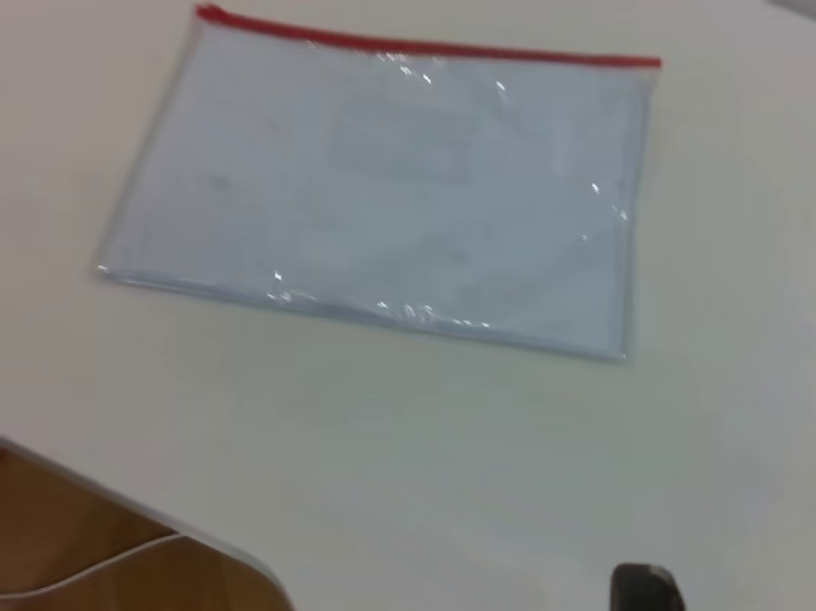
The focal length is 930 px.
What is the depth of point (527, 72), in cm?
65.5
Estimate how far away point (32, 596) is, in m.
1.144
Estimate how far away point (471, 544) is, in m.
0.478
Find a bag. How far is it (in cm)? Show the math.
Position in the image: (382, 184)
Endpoints: (143, 152), (634, 210)
Size in the image = √((634 − 143)² + (210 − 152)²) = 494 px
Real size ≈ 31.4 cm
Distance = focal length × real size ÷ size in the image = 930 × 31.4 ÷ 494 = 59.1 cm
